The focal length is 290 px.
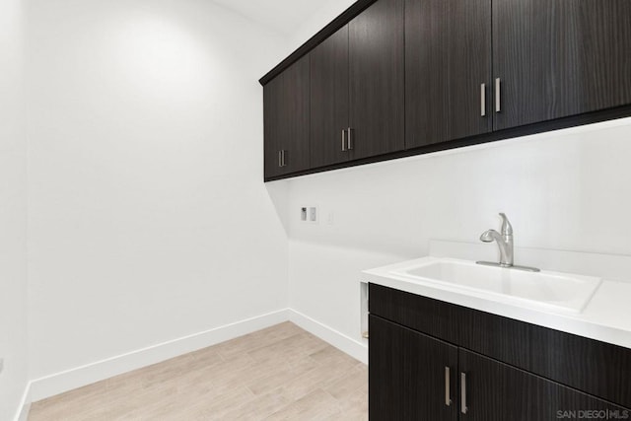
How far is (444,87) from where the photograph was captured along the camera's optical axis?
50.5 inches

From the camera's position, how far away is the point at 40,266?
5.81 feet

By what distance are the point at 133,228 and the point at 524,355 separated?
231 centimetres

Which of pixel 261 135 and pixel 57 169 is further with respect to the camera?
pixel 261 135

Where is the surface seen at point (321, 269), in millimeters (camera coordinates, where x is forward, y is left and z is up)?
(2521, -56, -513)

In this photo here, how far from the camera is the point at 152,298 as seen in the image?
7.15ft

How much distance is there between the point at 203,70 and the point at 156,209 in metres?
1.19

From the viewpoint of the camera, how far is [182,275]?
231 cm

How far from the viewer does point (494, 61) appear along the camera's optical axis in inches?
44.1

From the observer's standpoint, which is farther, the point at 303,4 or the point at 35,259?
the point at 303,4

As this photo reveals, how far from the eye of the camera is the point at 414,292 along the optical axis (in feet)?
3.67

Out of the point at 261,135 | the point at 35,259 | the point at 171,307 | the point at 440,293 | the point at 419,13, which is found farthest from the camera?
the point at 261,135

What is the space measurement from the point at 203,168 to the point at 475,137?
78.2 inches

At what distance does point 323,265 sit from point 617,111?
78.0 inches

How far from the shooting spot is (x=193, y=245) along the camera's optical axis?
236cm

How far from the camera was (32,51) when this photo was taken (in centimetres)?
175

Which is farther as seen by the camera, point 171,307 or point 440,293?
point 171,307

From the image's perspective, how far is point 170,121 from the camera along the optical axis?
2234 millimetres

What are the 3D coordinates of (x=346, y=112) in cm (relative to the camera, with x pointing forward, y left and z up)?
(180, -19, 60)

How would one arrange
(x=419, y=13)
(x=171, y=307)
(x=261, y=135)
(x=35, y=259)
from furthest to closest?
(x=261, y=135), (x=171, y=307), (x=35, y=259), (x=419, y=13)

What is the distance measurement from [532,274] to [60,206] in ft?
8.60

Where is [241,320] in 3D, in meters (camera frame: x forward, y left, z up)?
(2.62, 0.67, -0.99)

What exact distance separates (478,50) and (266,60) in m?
2.09
